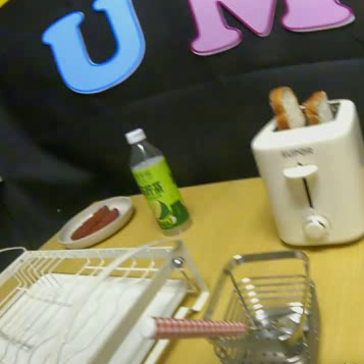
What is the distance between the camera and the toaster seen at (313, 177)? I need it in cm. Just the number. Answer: 34.9
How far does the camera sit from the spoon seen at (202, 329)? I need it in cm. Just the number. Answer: 19.7
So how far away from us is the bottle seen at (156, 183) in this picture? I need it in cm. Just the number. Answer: 56.0
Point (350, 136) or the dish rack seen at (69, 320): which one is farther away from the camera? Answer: dish rack seen at (69, 320)
